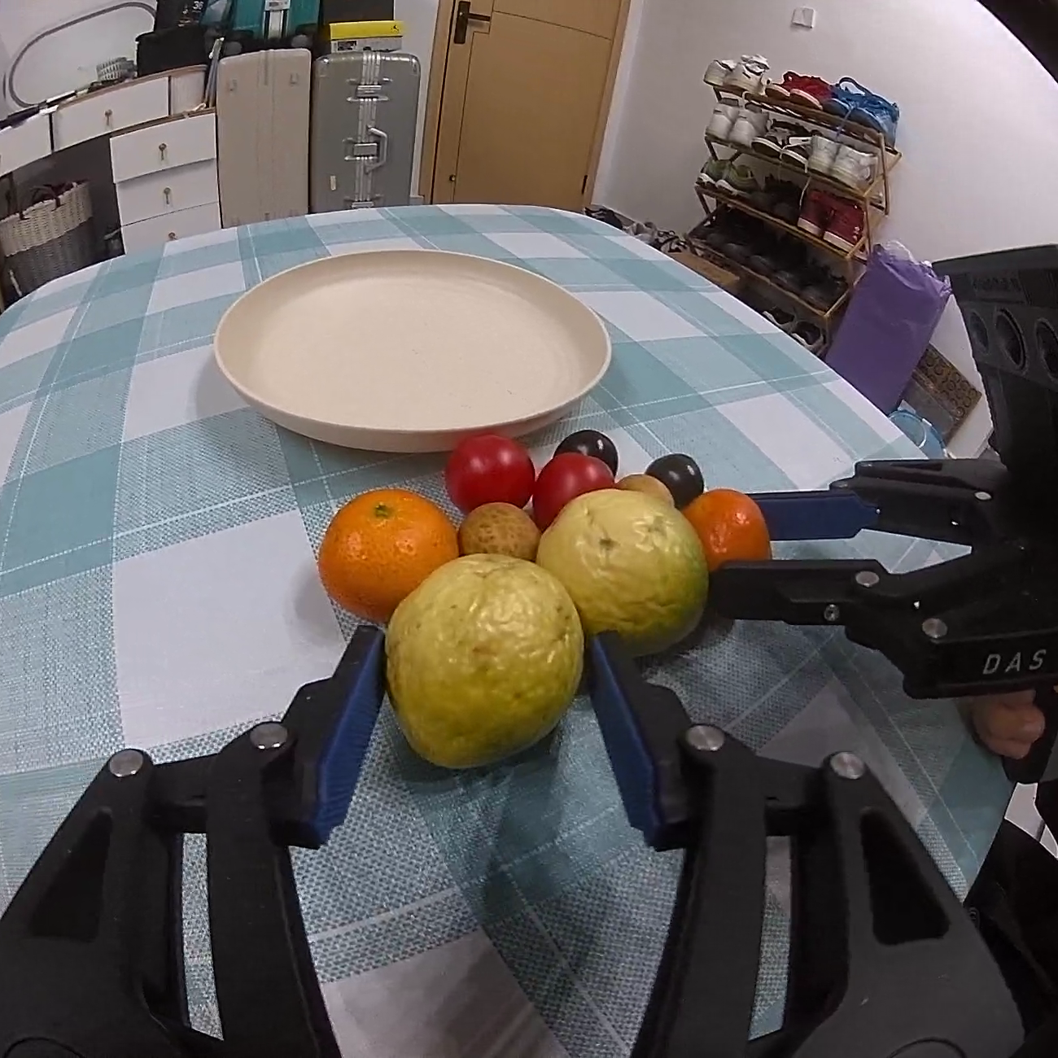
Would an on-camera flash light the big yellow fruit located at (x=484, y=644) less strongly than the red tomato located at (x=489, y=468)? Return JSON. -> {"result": "no"}
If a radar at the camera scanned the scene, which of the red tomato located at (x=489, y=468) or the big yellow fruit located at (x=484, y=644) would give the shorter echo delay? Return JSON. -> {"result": "the big yellow fruit"}
